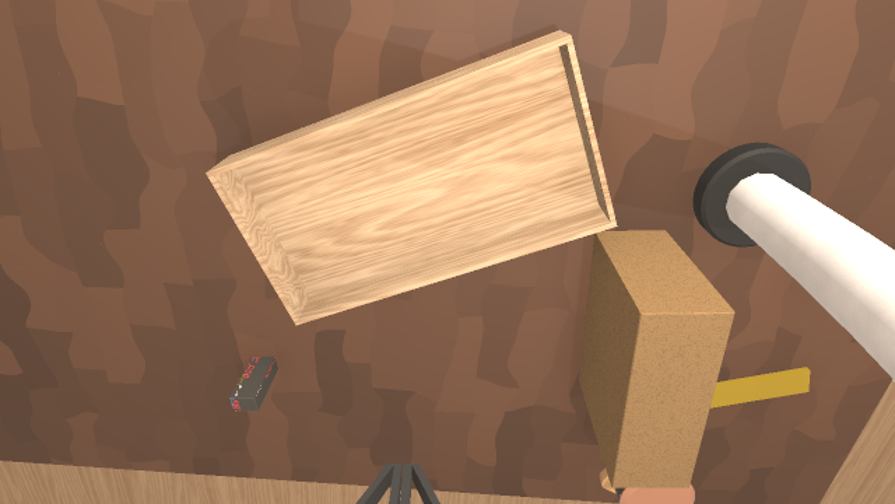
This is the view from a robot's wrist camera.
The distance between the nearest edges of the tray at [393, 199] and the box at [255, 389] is 8 centimetres.
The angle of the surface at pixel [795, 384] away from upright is 90°.
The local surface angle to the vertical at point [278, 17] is 90°.
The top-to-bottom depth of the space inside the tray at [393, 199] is 4 centimetres.
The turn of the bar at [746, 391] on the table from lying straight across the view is 14°.
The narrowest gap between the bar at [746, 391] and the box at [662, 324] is 5 centimetres.
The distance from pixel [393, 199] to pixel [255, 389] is 23 centimetres.
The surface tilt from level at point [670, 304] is 90°.
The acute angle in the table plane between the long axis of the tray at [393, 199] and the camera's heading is 68°.
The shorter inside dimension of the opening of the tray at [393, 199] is 14 centimetres.
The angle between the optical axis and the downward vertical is 27°.
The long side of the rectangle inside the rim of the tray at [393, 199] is 29 centimetres.
